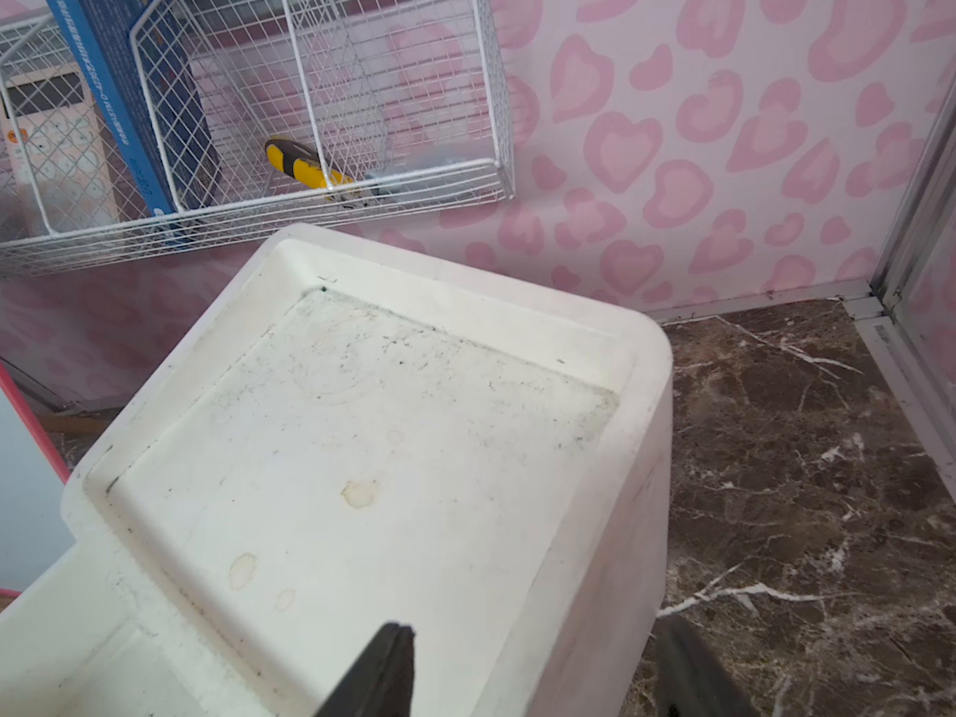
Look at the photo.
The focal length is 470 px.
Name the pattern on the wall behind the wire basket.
Pink hearts
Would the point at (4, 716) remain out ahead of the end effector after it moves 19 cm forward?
No
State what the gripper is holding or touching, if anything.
The gripper does not appear to be holding anything.
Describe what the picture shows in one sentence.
A white plastic piece with a raised rim and a few stains on its flat top stands on a dark marbled surface, in front of a pink heart-patterned wall with a white wire basket holding a yellow and black tool and some books or boxes.
